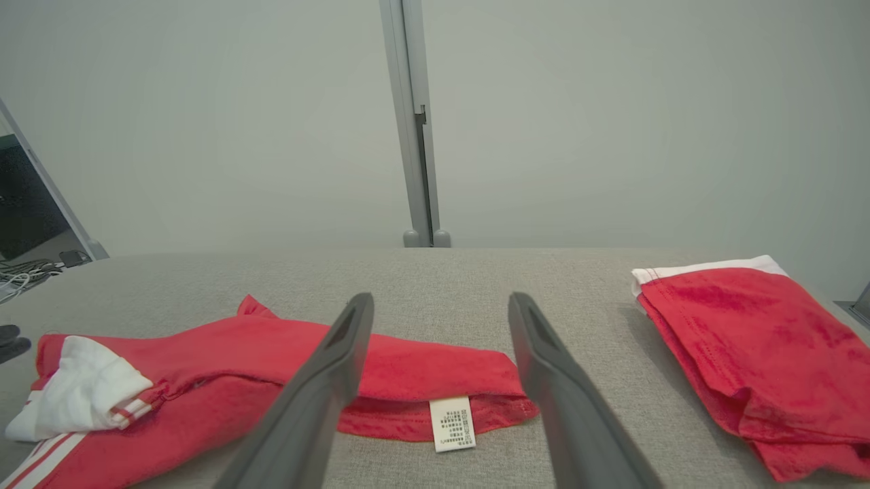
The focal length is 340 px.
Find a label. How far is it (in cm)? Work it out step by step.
Position in the image: (452, 422)
Edges: (432, 427), (472, 421)
Size in the image = √((472 - 432)² + (427 - 421)²) = 40 px
Actual size ≈ 2.6 cm
Depth = focal length · actual size / size in the image = 340 · 2.6 / 40 = 22.1 cm
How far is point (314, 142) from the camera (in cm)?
72.4
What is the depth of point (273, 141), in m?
0.739
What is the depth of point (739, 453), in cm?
19.2
